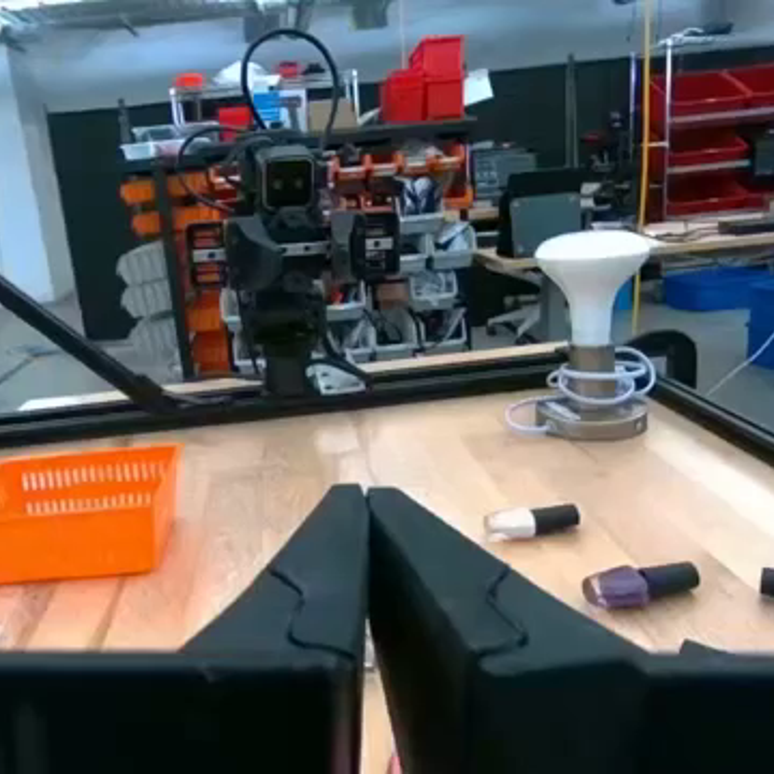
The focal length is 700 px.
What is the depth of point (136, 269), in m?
2.85
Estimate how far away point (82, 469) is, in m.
0.59
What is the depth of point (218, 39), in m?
4.34
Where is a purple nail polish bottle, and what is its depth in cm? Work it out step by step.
Location: (624, 588)
Endpoints: (583, 590), (697, 582)
Size in pixels = sqrt((697 - 583)^2 + (590 - 582)^2) = 114 px
Real size: about 6.2 cm
Distance from the camera = focal length * real size / size in pixels = 700 * 6.2 / 114 = 38.1 cm
